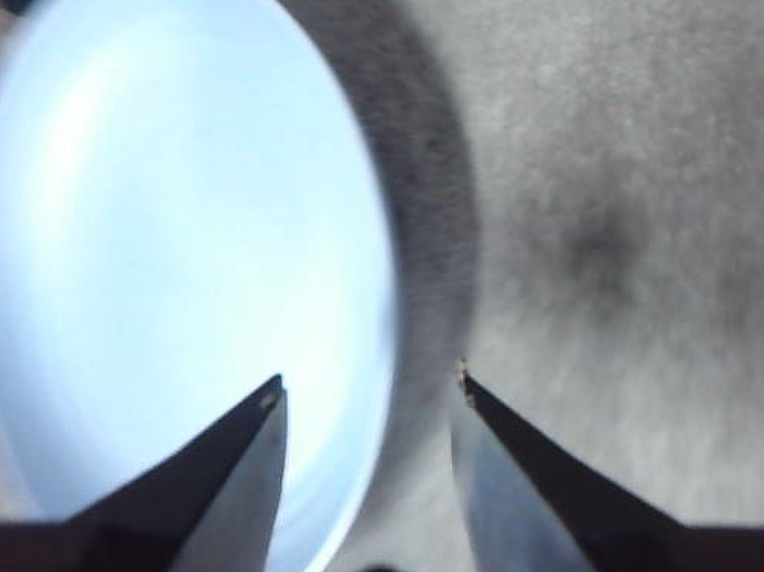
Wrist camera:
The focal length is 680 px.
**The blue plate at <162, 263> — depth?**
228 millimetres

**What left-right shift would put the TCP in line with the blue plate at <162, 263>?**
left by 70 millimetres

